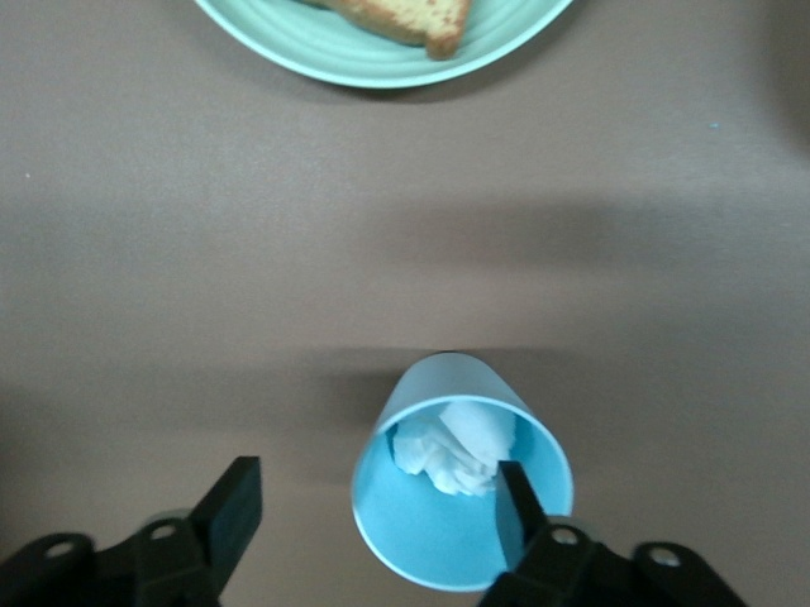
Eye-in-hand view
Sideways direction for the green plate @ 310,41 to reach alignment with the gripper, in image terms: right.
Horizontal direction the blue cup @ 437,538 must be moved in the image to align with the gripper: left.
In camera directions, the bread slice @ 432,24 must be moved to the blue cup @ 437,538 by 0.1 in to the right, 8.1 in down and 0.4 in forward.
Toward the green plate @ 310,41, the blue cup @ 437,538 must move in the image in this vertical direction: up.
